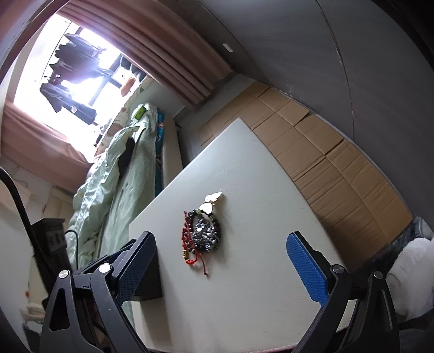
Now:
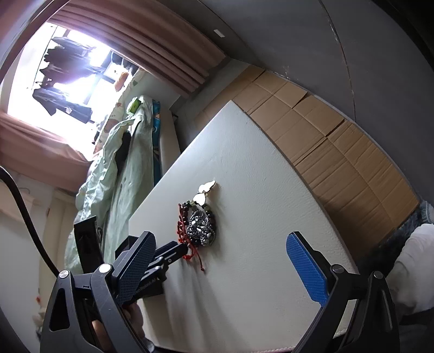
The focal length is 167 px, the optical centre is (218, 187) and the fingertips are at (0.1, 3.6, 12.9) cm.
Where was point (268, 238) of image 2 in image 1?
[270, 246]
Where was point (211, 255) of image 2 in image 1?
[214, 260]
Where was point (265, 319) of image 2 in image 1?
[265, 321]
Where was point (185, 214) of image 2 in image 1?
[190, 221]
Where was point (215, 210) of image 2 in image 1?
[220, 219]
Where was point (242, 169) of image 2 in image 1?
[247, 183]
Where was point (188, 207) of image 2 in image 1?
[194, 215]
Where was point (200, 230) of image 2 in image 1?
[206, 237]
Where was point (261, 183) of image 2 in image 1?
[265, 196]
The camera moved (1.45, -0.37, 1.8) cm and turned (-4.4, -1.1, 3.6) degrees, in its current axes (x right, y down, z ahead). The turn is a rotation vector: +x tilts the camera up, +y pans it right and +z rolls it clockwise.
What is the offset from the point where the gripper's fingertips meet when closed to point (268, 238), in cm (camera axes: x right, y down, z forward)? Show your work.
Same point in image 1: (270, 246)
Lens distortion: too large to triangulate
Depth by eye ≈ 15.7 cm
Right of the camera ≈ 5.0 cm
Down from the camera ≈ 5.1 cm
From the fingertips = (right, down, depth) − fingertips = (5.0, 5.1, 15.7) − (0.1, 3.6, 12.9) = (4.9, 1.5, 2.8) cm
If I closed now, would that point be between the fingertips? no
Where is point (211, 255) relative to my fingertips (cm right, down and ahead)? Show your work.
Same point in image 1: (214, 260)
Lens distortion: too large to triangulate
Depth by eye ≈ 20.5 cm
Right of the camera ≈ -1.0 cm
Down from the camera ≈ 8.8 cm
From the fingertips = (right, down, depth) − fingertips = (-1.0, 8.8, 20.5) − (0.1, 3.6, 12.9) = (-1.1, 5.2, 7.6) cm
If I closed now, would that point be between the fingertips? no
